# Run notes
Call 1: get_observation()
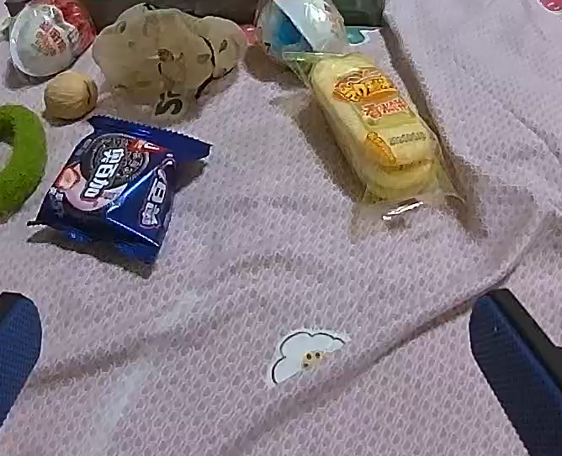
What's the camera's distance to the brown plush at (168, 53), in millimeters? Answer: 259 millimetres
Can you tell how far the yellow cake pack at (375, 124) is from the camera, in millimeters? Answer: 234 millimetres
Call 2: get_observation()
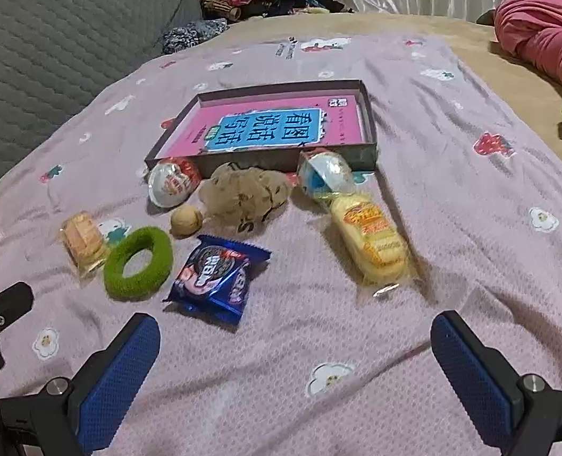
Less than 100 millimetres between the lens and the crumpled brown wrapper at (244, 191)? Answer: no
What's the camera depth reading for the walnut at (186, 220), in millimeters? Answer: 317 millimetres
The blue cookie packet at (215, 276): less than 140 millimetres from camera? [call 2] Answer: no
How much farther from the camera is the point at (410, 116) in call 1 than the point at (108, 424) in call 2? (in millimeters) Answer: 170 millimetres
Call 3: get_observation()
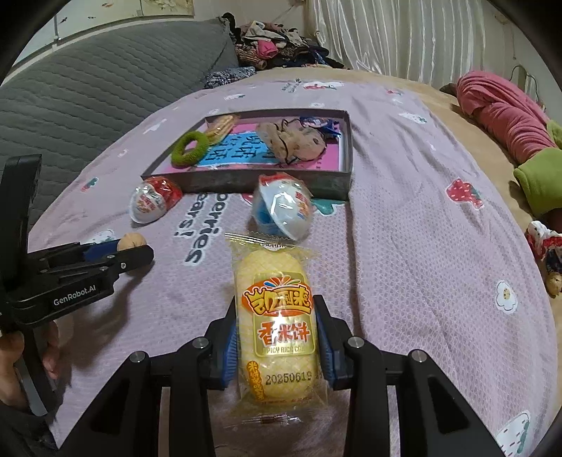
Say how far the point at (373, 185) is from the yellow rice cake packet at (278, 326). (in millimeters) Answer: 208 millimetres
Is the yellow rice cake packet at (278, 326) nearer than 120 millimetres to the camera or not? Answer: yes
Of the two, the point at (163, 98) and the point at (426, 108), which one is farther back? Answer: the point at (163, 98)
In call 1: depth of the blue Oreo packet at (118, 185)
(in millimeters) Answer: 221 millimetres
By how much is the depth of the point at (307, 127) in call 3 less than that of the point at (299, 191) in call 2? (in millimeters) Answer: 69 millimetres
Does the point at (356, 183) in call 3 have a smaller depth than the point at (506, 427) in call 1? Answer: no
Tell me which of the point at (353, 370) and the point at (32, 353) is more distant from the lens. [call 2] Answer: the point at (32, 353)
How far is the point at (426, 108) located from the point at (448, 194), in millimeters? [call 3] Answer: 458 millimetres
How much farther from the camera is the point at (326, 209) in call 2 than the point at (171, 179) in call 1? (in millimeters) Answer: 78 millimetres
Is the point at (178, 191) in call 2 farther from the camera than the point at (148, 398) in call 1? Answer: yes
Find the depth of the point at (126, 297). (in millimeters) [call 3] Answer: 167 millimetres
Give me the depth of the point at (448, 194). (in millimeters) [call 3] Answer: 207 millimetres
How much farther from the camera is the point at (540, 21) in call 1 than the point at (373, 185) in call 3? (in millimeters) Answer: 103 millimetres
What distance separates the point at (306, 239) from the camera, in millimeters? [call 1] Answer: 227 millimetres
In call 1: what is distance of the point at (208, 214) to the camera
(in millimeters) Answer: 237 millimetres
